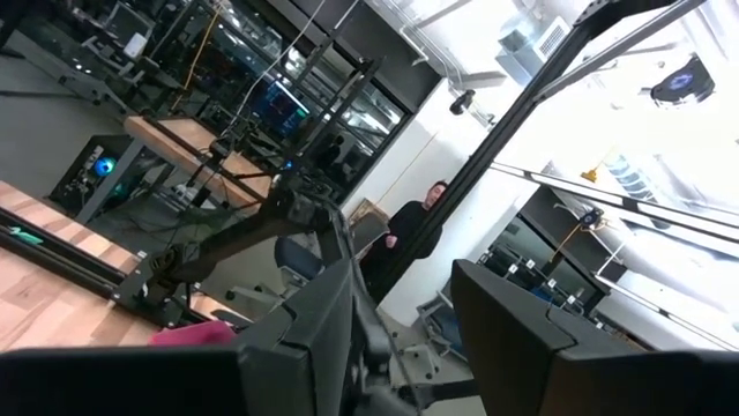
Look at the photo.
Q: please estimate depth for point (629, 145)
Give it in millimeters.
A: approx. 3189 mm
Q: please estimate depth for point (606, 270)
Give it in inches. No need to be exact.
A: approx. 190 in
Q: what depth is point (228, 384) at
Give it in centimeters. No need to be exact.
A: approx. 4 cm
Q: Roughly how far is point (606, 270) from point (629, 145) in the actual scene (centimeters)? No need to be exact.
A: approx. 229 cm
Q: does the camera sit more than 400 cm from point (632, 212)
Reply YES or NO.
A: NO
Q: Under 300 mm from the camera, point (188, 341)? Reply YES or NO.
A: NO
